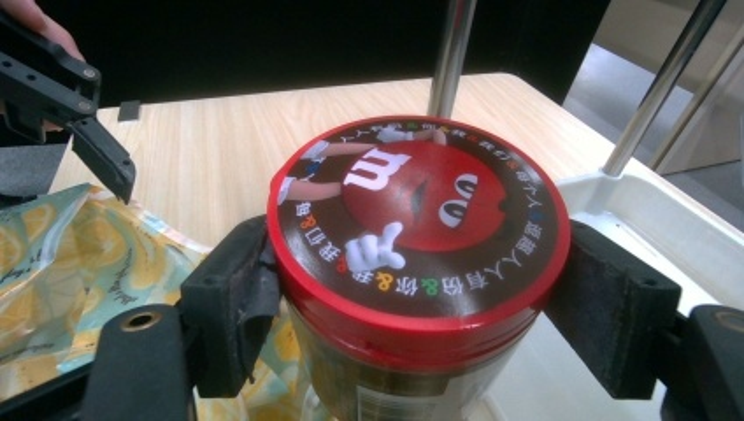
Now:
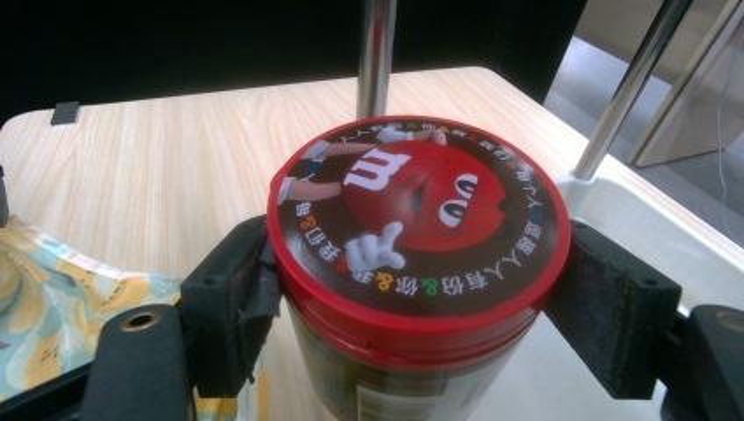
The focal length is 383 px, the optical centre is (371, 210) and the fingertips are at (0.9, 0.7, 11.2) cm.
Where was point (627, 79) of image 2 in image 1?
[655, 85]
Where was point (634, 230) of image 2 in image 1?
[660, 225]
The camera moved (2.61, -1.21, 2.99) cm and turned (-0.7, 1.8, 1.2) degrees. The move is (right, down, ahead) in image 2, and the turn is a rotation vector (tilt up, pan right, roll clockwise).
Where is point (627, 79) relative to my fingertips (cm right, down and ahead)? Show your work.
In image 1: (655, 85)
Lens distortion: small
With the camera's turn undone = (655, 85) rotated by (0.7, -1.8, -1.2) degrees = (635, 77)
Shift in x = 635 - 627 = 8 px, too small to triangulate
Estimated depth ≈ 20.8 cm
Right of the camera ≈ 14.1 cm
Down from the camera ≈ -7.2 cm
Offset = (right, down, depth) - fingertips = (14.1, -7.2, 20.8) - (0.9, 0.7, 11.2) = (13.2, -7.9, 9.6) cm
Between the fingers? no
